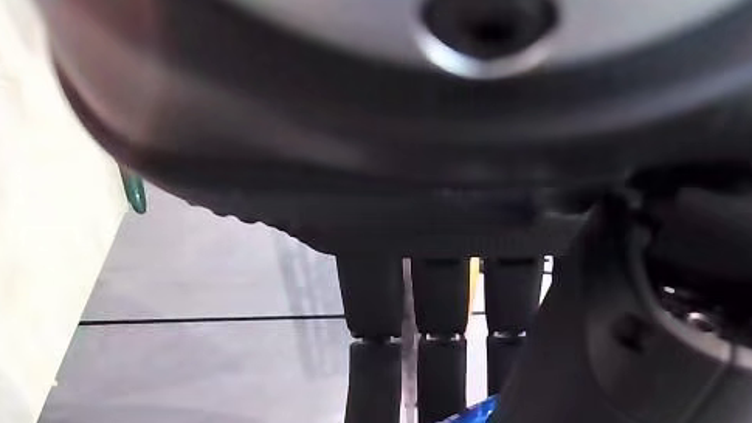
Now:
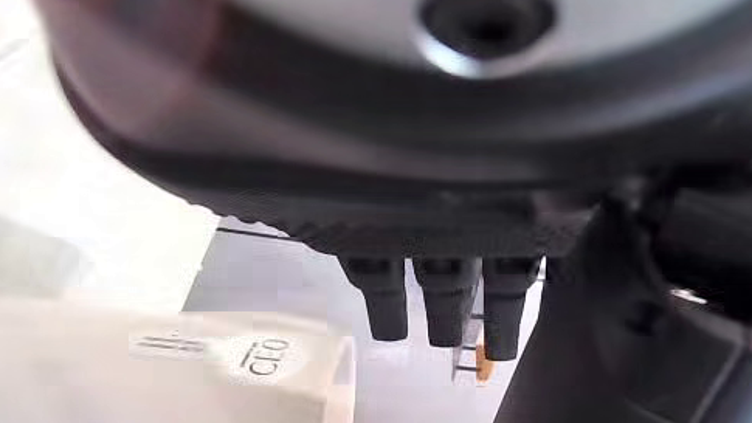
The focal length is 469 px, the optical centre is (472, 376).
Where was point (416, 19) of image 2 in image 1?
on the gripper
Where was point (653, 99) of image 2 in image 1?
on the gripper
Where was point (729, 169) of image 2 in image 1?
on the gripper
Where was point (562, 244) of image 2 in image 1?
on the gripper
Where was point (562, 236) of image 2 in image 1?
on the gripper
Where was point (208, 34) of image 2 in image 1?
on the gripper
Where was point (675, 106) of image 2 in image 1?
on the gripper
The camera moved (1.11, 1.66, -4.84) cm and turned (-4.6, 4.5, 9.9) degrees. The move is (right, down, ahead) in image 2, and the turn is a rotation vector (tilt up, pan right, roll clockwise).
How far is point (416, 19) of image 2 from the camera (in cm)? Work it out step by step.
In image 1: it moves with the camera, so can't triangulate
Estimated depth ~ 4.1 cm
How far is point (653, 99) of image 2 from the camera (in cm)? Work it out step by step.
In image 1: it moves with the camera, so can't triangulate
Estimated depth ~ 4.6 cm
